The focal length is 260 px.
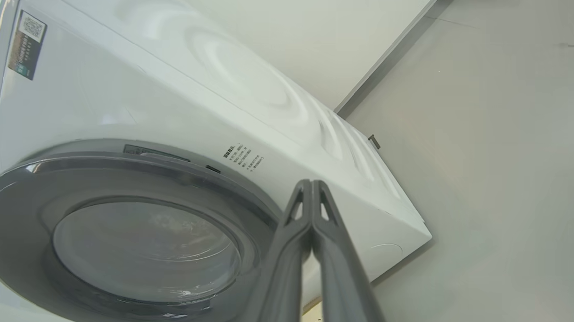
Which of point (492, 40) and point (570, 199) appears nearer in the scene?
point (570, 199)

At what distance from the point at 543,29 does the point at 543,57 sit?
0.229ft

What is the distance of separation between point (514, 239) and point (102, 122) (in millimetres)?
569

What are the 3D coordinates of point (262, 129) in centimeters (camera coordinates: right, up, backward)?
(-3.2, 4.2, -34.2)

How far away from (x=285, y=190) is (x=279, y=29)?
1.948 feet

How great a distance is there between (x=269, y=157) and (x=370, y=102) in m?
0.588

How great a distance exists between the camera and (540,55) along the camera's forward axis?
0.441 meters

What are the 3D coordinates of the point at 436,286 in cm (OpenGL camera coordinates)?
(26.2, -22.1, -43.1)

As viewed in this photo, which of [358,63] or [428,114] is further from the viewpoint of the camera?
[358,63]

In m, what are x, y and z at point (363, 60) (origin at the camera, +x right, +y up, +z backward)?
(0.259, 0.341, -0.855)

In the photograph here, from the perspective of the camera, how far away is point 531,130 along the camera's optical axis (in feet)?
1.322

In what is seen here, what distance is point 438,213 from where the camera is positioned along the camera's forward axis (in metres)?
0.472

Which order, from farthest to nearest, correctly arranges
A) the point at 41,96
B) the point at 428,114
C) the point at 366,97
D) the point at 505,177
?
the point at 366,97 → the point at 428,114 → the point at 505,177 → the point at 41,96

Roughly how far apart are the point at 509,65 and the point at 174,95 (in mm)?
614

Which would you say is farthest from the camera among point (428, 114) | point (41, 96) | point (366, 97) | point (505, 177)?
point (366, 97)

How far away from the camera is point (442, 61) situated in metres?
0.624

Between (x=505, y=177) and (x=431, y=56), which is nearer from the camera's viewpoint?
(x=505, y=177)

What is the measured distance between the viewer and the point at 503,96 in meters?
0.468

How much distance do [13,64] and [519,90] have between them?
2.374 feet

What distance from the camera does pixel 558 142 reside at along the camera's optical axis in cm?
36.6

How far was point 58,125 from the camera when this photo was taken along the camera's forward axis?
0.278 meters

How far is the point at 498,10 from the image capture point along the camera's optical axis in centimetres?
55.3

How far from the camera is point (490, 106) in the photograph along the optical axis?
0.479 metres
